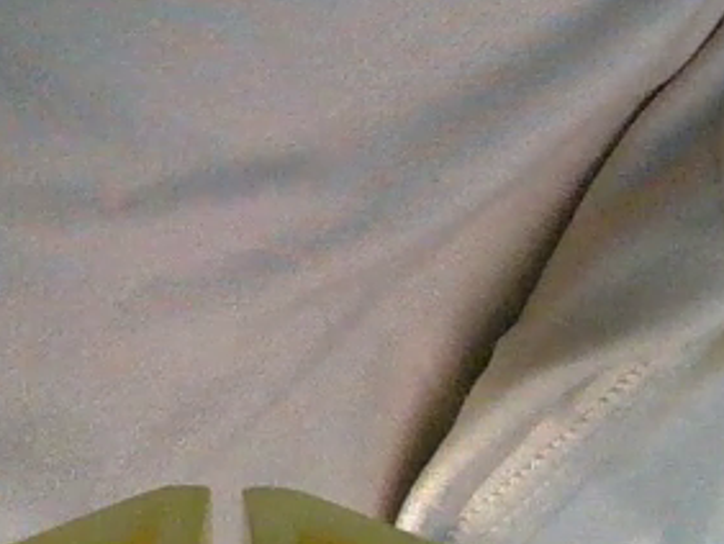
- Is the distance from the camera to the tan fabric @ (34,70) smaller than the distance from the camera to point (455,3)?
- Yes.
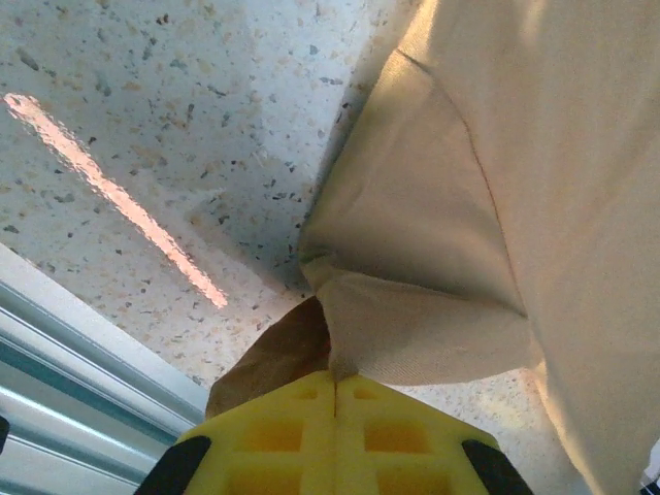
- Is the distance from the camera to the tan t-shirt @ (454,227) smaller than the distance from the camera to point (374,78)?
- No.
